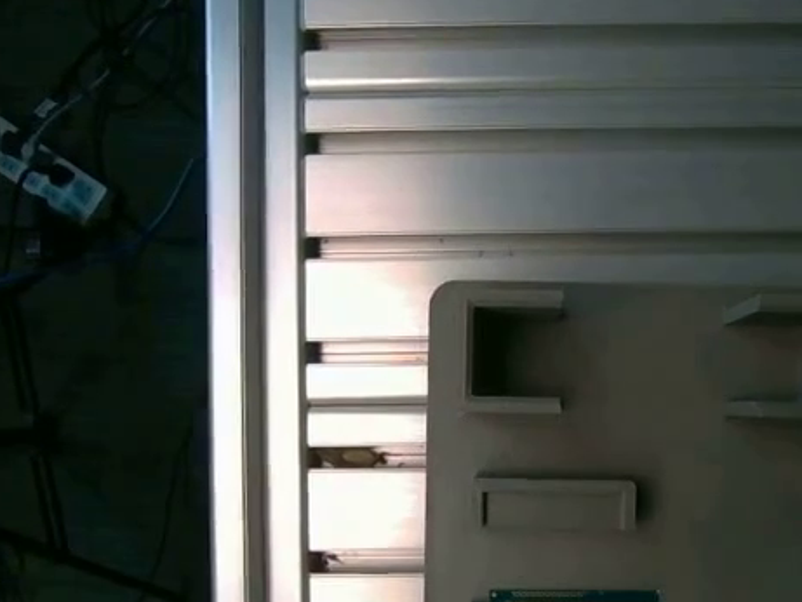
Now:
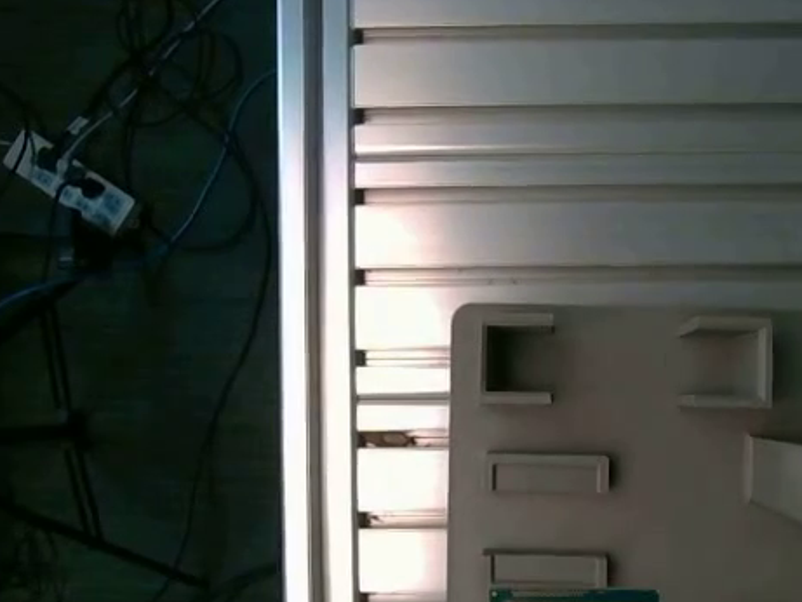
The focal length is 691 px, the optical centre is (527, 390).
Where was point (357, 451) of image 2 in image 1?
[308, 472]
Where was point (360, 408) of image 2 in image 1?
[313, 416]
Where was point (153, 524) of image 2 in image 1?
[127, 535]
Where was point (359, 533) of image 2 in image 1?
[310, 578]
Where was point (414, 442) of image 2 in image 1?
[384, 461]
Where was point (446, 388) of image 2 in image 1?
[423, 392]
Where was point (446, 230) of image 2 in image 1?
[422, 187]
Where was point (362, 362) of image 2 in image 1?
[316, 358]
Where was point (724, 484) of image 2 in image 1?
[785, 517]
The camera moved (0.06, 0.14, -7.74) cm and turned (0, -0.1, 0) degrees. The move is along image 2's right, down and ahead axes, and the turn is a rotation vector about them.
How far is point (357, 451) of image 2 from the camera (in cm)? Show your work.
Same point in image 1: (308, 472)
Lens distortion: small
Corrected for the turn = (308, 472) rotated by (0, 0.1, 0) degrees = (309, 472)
Shift in x = 309 − 357 = -48 px
Pixels from centre = 309 − 527 = -218 px
Depth = (focal length × move right − pixels from centre × move ahead) ÷ shift = (691 × 0.06 − (-218) × (-7.74)) ÷ (-48) = (41.46 − 1687.32) ÷ (-48) = -1645.86 ÷ (-48) = 34.3 cm
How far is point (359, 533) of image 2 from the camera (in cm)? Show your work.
Same point in image 1: (310, 578)
Lens distortion: small
Corrected for the turn = (310, 578) rotated by (0, 0.1, 0) degrees = (311, 578)
Shift in x = 311 − 359 = -48 px
Pixels from centre = 311 − 527 = -216 px
Depth = (focal length × move right − pixels from centre × move ahead) ÷ shift = (691 × 0.06 − (-216) × (-7.74)) ÷ (-48) = (41.46 − 1671.84) ÷ (-48) = -1630.38 ÷ (-48) = 34.0 cm
